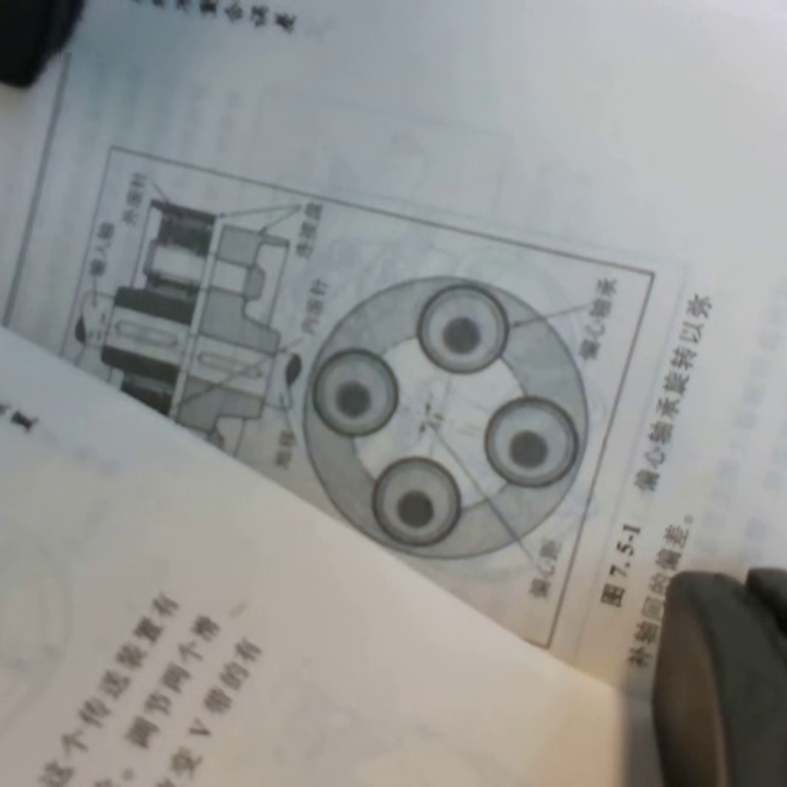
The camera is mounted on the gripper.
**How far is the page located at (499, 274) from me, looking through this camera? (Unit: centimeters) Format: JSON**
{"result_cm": 11.6}

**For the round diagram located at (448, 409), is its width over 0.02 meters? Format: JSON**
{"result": true}

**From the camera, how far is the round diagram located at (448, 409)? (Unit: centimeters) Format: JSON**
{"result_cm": 11.9}

